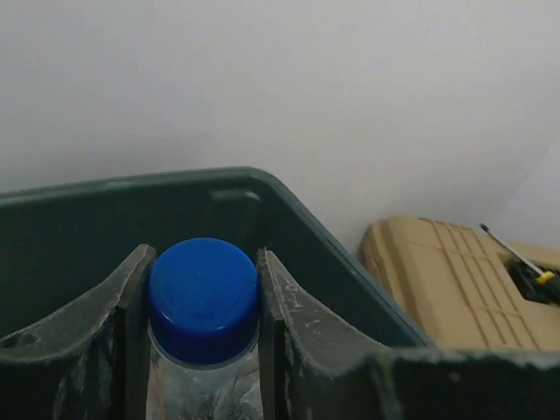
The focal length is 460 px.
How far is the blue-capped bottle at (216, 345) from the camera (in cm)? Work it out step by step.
Physical span ≈ 2.7 cm
Edges: (153, 345), (256, 345)
Apparent span = 256 − 153 = 103 px
Distance from the camera = focal length × physical span ÷ apparent span = 460 × 2.7 ÷ 103 = 12.1 cm
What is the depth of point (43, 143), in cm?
29.1
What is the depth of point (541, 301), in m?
0.494
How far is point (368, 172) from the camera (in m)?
0.506
